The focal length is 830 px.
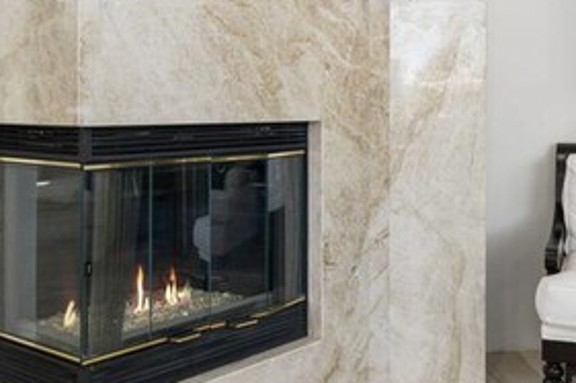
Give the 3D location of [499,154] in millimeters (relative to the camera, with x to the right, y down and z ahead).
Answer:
(949, -165, 3652)

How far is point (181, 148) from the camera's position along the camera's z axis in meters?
2.41

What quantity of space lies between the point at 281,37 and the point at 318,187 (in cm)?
55

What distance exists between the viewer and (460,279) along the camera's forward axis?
3.14 m

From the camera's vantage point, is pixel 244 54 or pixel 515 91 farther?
pixel 515 91

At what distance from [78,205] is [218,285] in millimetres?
603

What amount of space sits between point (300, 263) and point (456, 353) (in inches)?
29.0

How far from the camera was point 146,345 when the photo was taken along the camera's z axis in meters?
2.38

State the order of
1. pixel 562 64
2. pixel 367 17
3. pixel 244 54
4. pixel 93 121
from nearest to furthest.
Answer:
pixel 93 121
pixel 244 54
pixel 367 17
pixel 562 64

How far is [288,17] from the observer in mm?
2640

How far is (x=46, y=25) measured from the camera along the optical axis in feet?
7.06

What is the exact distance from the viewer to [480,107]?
10.1 feet

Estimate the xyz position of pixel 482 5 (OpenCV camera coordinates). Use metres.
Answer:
(0.74, -0.71, 3.04)

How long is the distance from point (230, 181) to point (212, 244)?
20 cm

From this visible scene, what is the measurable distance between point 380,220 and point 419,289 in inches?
12.2

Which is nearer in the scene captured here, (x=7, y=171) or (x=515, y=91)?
(x=7, y=171)

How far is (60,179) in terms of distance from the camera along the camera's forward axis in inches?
88.9

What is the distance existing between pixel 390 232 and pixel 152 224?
1050 mm

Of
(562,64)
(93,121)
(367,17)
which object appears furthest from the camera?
(562,64)

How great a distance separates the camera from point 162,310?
96.7 inches

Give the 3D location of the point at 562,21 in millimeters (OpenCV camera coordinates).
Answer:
(1249, -769, 3611)

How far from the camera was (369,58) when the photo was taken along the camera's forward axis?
2997 millimetres
